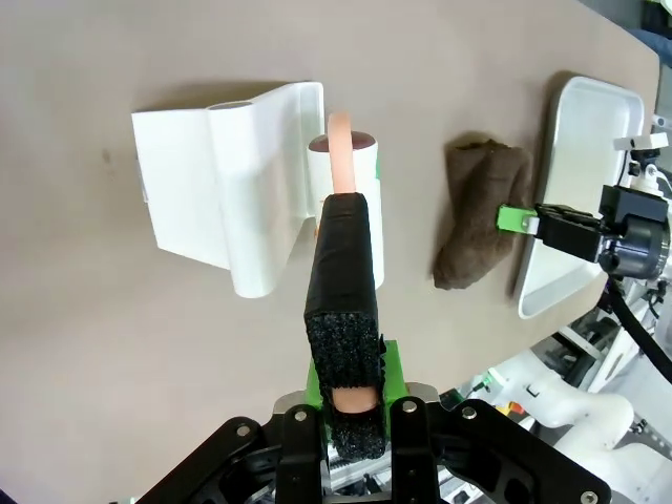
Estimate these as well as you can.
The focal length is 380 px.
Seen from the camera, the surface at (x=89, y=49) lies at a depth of 174 millimeters.
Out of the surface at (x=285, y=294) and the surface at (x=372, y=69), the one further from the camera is the surface at (x=285, y=294).
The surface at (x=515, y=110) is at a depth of 364 millimeters.
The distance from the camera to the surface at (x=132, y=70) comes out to 197 millimeters.
